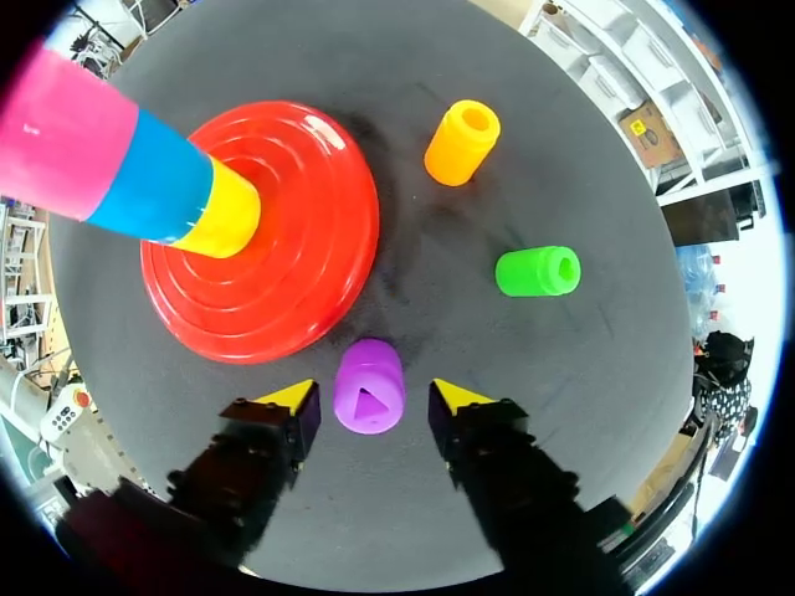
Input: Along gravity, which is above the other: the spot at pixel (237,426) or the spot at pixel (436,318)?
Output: spot at pixel (237,426)
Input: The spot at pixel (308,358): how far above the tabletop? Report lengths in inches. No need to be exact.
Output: 0
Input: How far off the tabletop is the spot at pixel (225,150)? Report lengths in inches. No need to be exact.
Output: 1
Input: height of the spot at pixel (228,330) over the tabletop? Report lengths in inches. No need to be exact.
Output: 1
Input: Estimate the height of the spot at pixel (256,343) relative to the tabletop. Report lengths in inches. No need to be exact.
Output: 1
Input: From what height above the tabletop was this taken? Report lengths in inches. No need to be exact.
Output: 6
